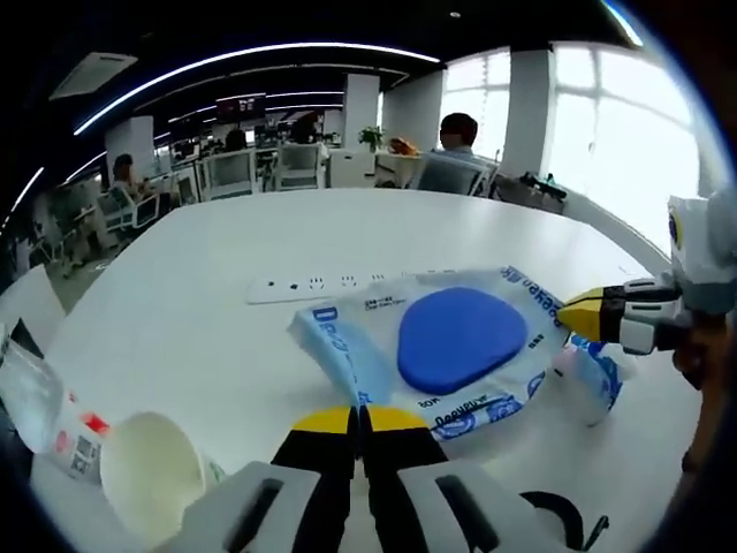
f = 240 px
> So how far away from us is the surface at 486,294 in this picture?
Options: 17 centimetres | 7 centimetres | 11 centimetres
17 centimetres
> camera to the surface at 220,188 longer than camera to the surface at 498,123?
Options: No | Yes
No
> how far between the surface at 182,327 and the surface at 271,478
Options: 78 centimetres | 21 centimetres | 50 centimetres | 32 centimetres
21 centimetres
> Between the surface at 486,294 and the surface at 498,123, what's the distance?
Options: 380 centimetres | 657 centimetres
380 centimetres
> Distance, the surface at 419,272 to the surface at 220,188?
Options: 241 centimetres | 515 centimetres
241 centimetres
> Who's closer to the camera, the surface at 419,272 or the surface at 370,90?
Options: the surface at 419,272 | the surface at 370,90
the surface at 419,272
> Depth comparison between the surface at 182,327 and the surface at 271,478: which is farther?
Options: the surface at 182,327 | the surface at 271,478
the surface at 182,327
